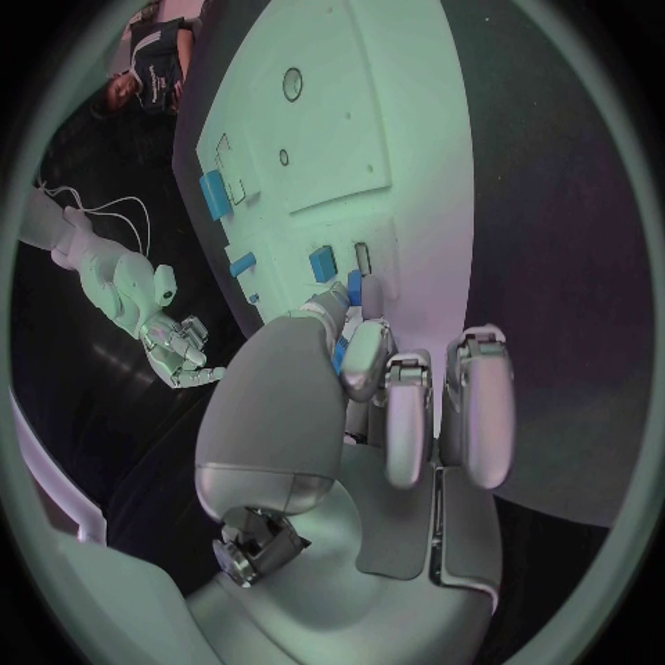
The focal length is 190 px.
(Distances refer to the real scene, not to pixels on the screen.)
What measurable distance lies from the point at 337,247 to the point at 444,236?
0.274ft

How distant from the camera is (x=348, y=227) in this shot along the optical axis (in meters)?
0.133

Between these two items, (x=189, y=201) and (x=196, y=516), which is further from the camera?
(x=196, y=516)

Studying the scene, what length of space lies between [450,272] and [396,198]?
0.051 metres

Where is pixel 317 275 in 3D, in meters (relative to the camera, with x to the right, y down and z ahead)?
(-0.015, -0.040, 0.158)

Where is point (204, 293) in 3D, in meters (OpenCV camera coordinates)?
(-0.654, -0.165, 0.805)

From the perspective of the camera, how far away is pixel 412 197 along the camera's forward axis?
98mm

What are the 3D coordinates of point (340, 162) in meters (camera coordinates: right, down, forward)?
(0.003, -0.091, 0.106)

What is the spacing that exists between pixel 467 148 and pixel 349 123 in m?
0.069

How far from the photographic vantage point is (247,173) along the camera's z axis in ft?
0.538

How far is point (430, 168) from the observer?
8.2 centimetres

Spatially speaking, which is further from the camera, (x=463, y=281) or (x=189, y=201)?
(x=189, y=201)

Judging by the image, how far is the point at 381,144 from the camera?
87 mm

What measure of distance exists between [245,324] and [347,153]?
21.04 inches

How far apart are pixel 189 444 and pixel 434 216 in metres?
1.045

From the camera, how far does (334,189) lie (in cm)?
12.0

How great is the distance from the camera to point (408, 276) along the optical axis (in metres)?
0.130

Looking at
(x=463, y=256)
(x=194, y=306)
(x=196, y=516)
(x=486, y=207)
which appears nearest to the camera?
(x=486, y=207)

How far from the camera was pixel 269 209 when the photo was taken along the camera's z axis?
0.619 ft

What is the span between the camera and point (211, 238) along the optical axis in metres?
0.387

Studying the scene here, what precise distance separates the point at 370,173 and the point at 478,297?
9.4 centimetres

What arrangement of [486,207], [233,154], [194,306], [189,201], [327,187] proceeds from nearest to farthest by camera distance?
[486,207]
[327,187]
[233,154]
[189,201]
[194,306]
